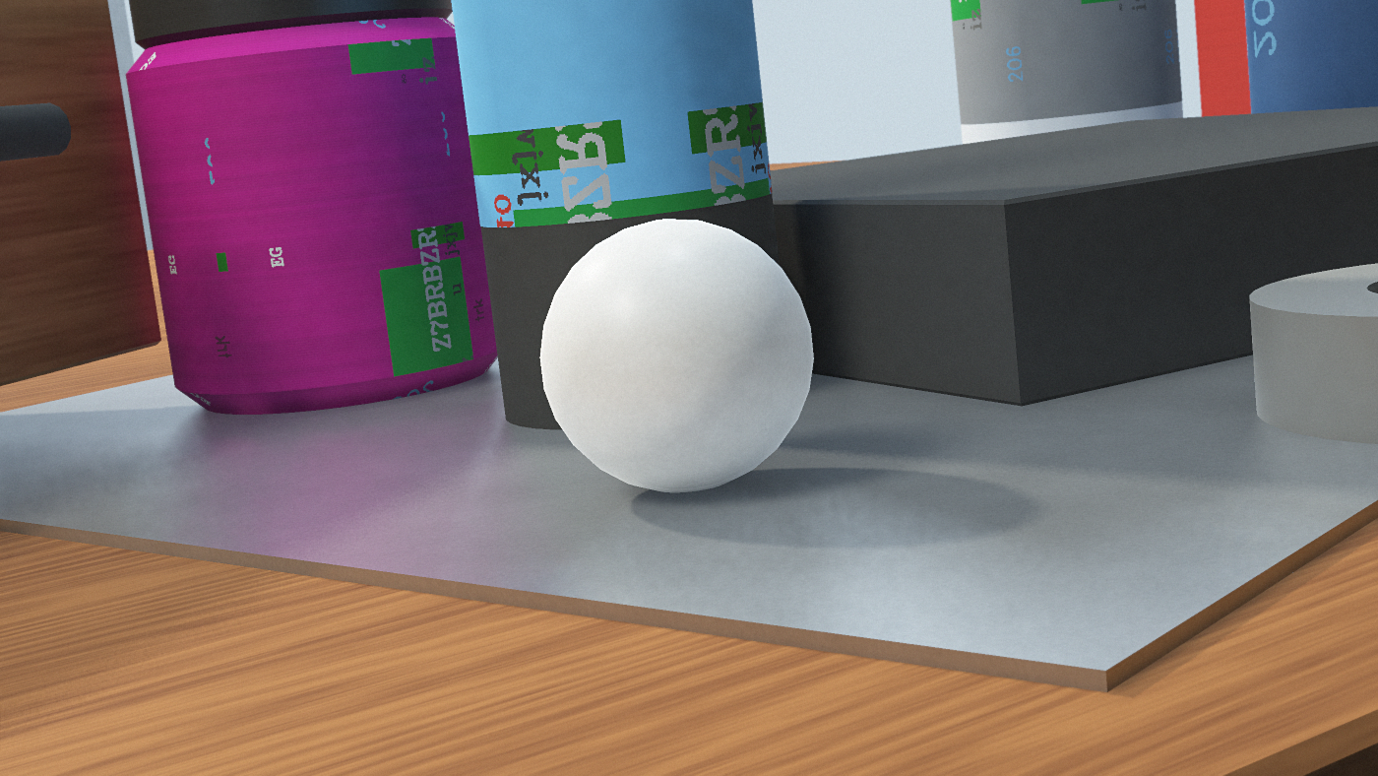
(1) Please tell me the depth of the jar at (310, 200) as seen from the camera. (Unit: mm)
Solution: About 407 mm.
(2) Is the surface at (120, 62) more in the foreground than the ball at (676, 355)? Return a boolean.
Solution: False
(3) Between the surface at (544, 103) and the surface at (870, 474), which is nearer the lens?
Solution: The surface at (870, 474).
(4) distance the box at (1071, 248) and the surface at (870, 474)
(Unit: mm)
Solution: About 70 mm.
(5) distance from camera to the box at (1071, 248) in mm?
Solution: About 332 mm.
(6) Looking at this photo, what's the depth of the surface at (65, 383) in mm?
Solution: About 544 mm.
